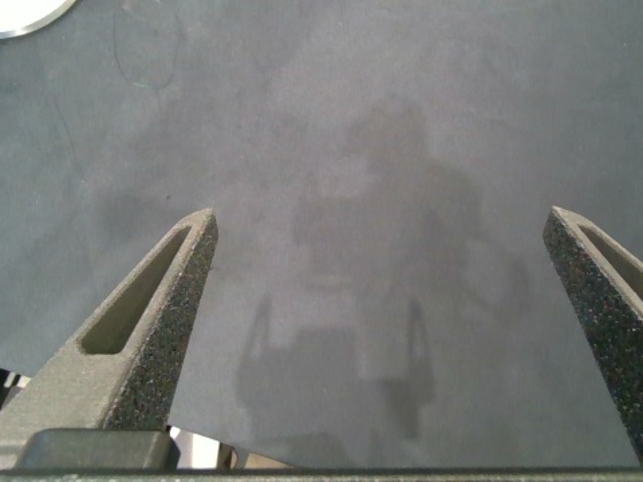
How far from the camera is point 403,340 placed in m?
0.293

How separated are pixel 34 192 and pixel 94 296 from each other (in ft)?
0.281

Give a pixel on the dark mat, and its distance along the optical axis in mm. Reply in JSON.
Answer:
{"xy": [348, 147], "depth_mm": 315}

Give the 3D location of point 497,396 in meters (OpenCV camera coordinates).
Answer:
(0.119, 0.105, 0.287)

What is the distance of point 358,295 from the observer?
0.298 meters

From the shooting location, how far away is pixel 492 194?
0.311m

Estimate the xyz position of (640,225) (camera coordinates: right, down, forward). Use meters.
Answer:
(0.236, -0.011, 0.308)

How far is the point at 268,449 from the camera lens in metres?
0.280

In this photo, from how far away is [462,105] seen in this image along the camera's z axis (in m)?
0.323

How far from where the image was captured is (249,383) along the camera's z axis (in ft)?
0.942

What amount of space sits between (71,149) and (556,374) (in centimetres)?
37.2

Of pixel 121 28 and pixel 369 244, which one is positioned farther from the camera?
pixel 121 28

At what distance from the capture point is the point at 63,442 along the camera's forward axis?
0.205 ft

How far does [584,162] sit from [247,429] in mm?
307

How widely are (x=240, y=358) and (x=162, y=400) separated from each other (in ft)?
0.676

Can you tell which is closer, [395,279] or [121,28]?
[395,279]

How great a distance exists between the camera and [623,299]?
8.6cm
